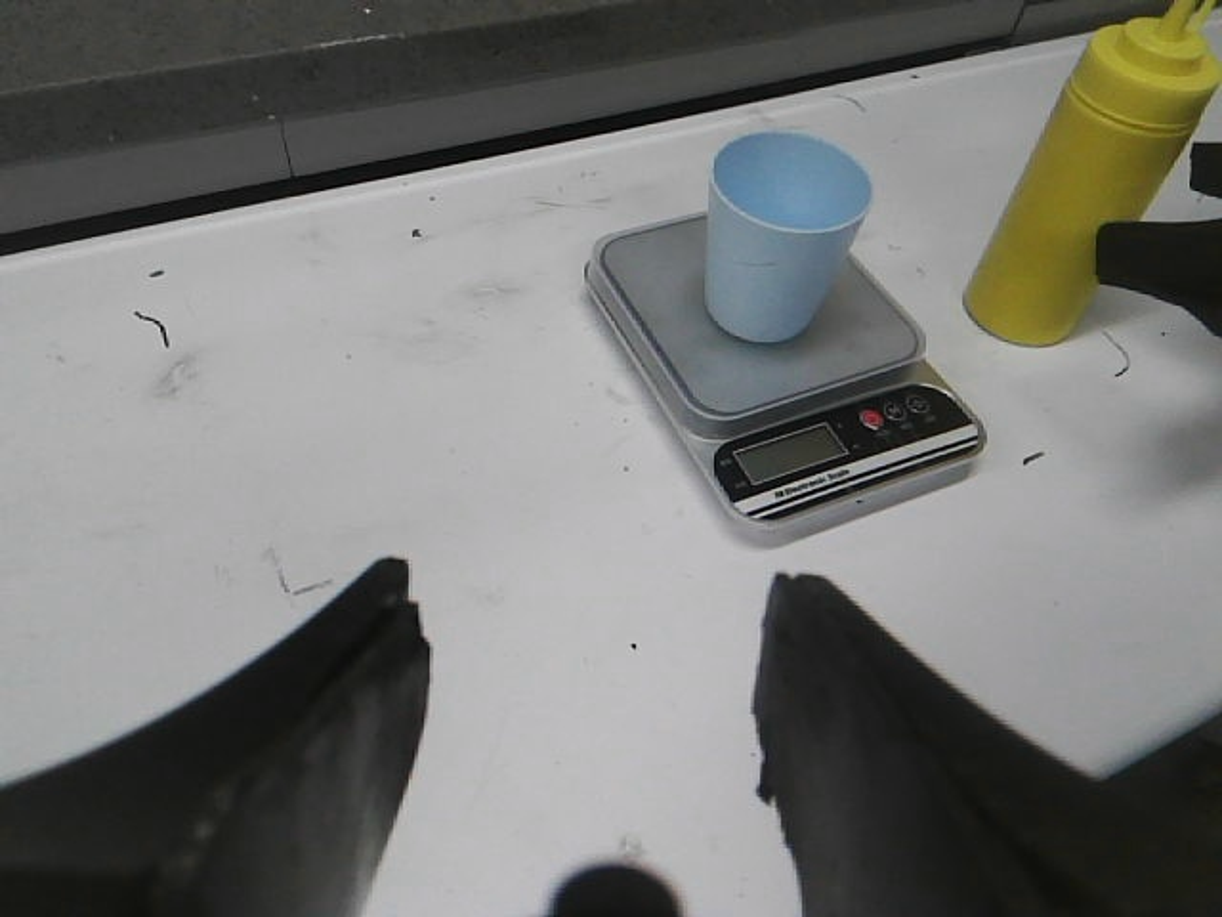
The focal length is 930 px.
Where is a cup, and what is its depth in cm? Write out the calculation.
Pixel: (787, 191)
Opposite edges: (780, 341), (794, 133)
Apparent size = √((794 − 780)² + (341 − 133)²) = 208 px
Actual size ≈ 10.1 cm
Distance = focal length × actual size / apparent size = 930 × 10.1 / 208 = 45.2 cm
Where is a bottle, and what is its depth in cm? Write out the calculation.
Pixel: (1148, 75)
Opposite edges: (1042, 133), (1154, 196)
Apparent size = √((1154 − 1042)² + (196 − 133)²) = 129 px
Actual size ≈ 6.2 cm
Distance = focal length × actual size / apparent size = 930 × 6.2 / 129 = 44.7 cm
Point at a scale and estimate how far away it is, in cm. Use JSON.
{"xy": [812, 430], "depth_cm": 46.4}
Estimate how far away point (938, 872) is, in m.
0.074
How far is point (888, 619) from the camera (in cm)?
42.3
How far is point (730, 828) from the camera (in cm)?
35.9
